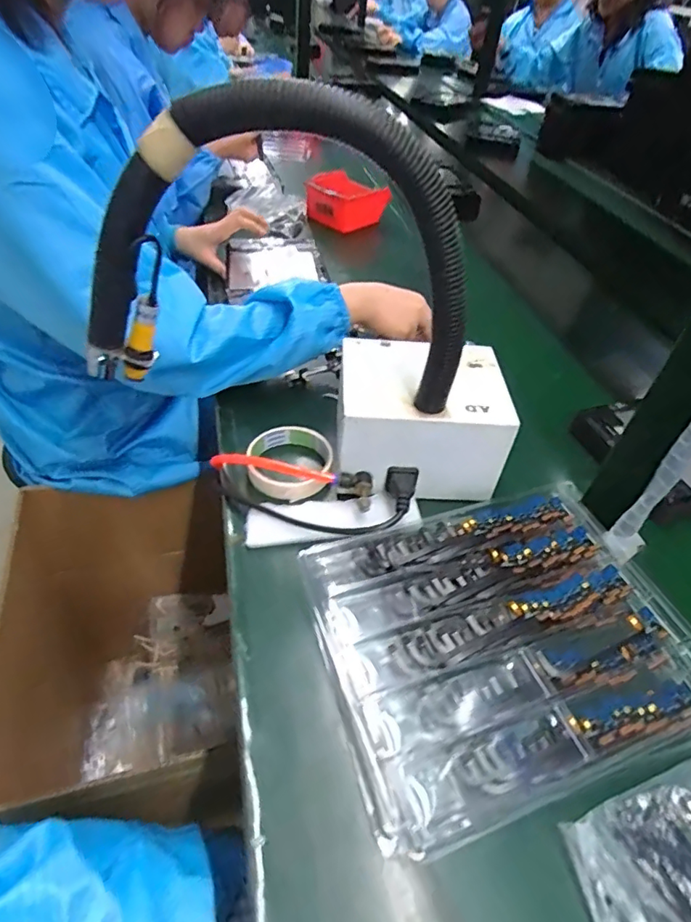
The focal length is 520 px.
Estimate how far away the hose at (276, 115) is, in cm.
38.0
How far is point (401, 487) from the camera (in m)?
0.477
